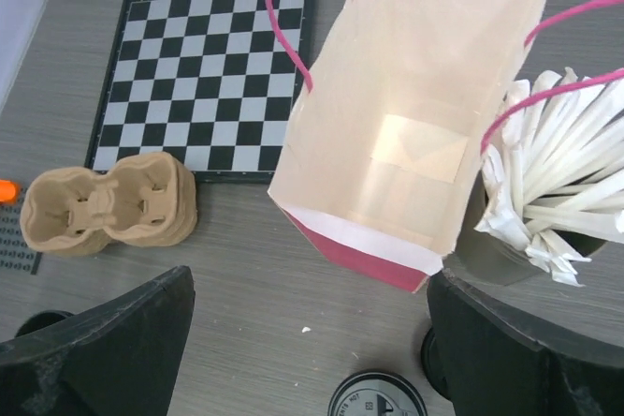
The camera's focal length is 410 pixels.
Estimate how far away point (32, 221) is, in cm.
49.8
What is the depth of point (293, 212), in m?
0.233
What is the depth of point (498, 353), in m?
0.093
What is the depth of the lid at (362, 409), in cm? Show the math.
Physical size ≈ 8.4 cm
Endpoints: (328, 409), (425, 409)
Size in the image = 425 − 328 = 97 px
Distance = focal length × physical size / size in the image = 410 × 8.4 / 97 = 35.5 cm
